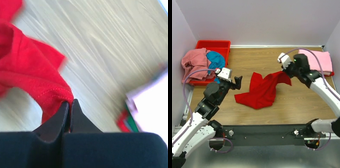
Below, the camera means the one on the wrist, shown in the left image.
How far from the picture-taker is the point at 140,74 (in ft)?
1.436

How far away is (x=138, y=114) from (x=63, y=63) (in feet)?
0.610

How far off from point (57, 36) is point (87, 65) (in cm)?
9.2

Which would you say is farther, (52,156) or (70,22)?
(70,22)

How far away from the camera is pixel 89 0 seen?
381 mm

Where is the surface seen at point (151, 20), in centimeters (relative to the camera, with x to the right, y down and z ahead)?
(18.3, -17.2, 45.4)

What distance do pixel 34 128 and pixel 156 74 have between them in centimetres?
33.0

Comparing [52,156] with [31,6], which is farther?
[31,6]

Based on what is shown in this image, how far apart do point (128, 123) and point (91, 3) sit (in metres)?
0.287

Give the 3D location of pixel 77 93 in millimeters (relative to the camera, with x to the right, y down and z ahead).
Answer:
(-15, 21, 369)

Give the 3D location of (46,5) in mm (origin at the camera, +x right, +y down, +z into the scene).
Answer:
(-78, -163, 343)

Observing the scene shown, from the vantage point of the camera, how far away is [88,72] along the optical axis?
0.380 meters

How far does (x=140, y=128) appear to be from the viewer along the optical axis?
0.350 meters

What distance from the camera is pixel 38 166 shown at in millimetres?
45

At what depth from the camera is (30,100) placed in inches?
12.99

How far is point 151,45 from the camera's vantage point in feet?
1.483

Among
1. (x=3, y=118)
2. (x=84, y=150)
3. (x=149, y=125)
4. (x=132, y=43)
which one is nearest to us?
(x=84, y=150)

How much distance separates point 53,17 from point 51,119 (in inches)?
11.90

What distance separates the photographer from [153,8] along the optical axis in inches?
17.94

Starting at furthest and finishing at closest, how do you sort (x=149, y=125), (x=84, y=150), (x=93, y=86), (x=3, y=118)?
1. (x=93, y=86)
2. (x=149, y=125)
3. (x=3, y=118)
4. (x=84, y=150)

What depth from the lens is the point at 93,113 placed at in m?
0.385

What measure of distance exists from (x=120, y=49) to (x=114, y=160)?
404mm
